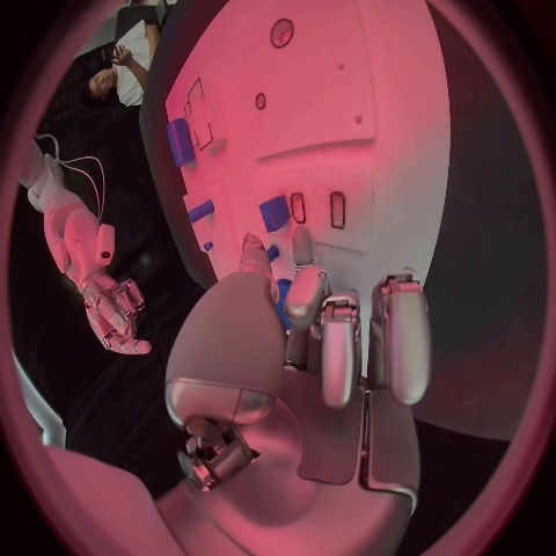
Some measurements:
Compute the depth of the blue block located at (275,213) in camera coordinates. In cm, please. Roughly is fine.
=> 13 centimeters.
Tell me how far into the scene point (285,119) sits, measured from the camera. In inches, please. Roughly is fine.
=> 4 inches.
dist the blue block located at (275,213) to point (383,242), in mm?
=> 94 millimeters.
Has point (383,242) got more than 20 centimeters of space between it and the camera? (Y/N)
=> N.
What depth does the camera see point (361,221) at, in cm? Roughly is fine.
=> 11 centimeters.
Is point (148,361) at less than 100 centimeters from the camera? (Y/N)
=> Y.
